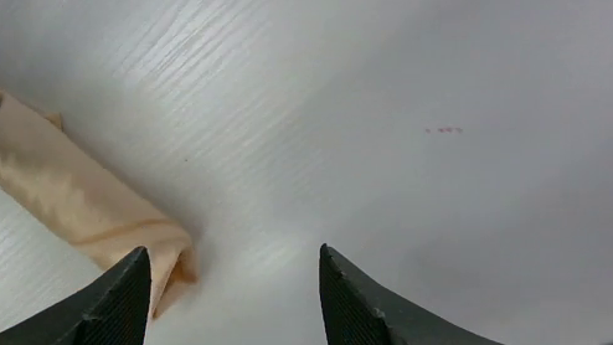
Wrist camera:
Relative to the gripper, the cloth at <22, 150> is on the left.
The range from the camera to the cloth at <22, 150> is 24.2 cm.
